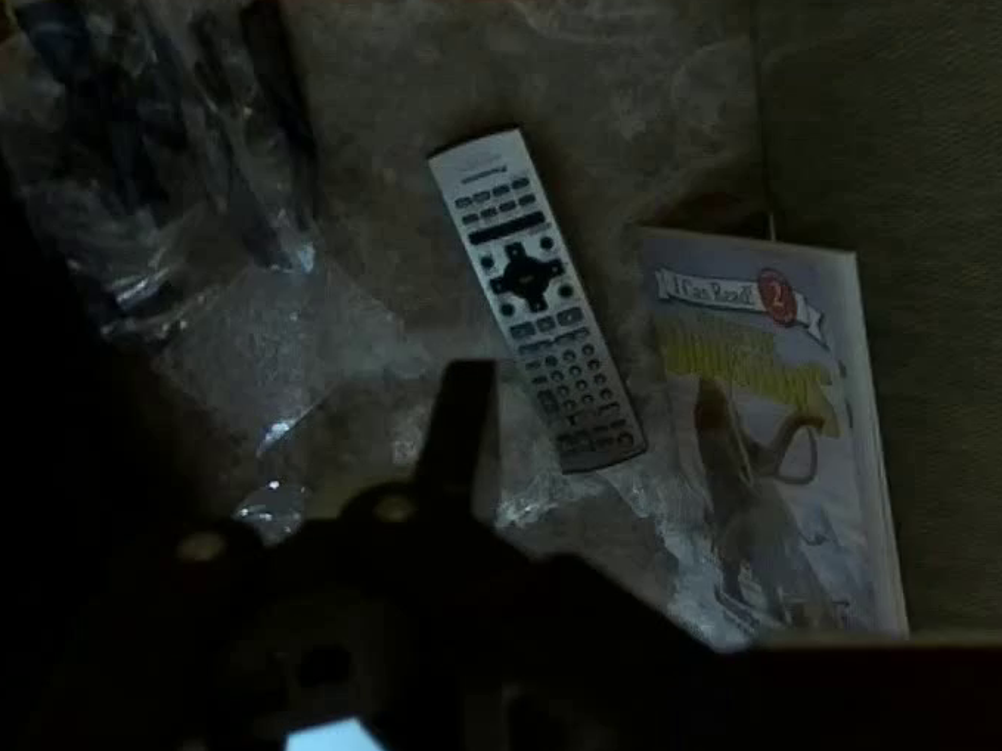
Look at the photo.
the remote at column 489, row 182 width estimate: 4.8 cm.
longest side of the remote at column 489, row 182: 18.8 cm.
the remote at column 489, row 182 camera range: 52.7 cm.
